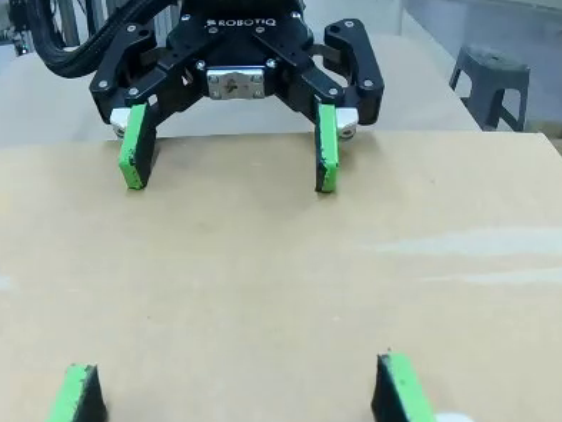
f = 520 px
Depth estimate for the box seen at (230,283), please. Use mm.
About 191 mm.
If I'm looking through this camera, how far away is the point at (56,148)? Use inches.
Depth: 10.8 in.
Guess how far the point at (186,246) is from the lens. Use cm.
That's 21.4 cm.
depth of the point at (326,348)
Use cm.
15.7 cm.
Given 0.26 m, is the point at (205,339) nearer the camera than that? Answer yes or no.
Yes.
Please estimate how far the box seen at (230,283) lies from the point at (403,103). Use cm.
41.2 cm
